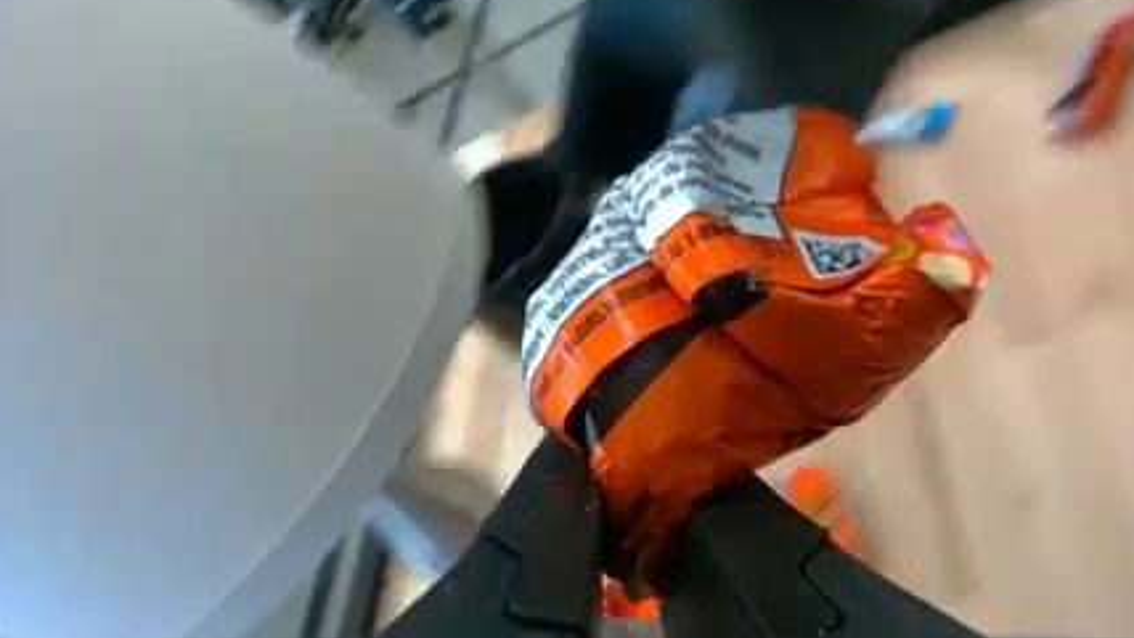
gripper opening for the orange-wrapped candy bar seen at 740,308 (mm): 46
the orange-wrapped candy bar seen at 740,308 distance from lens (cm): 9
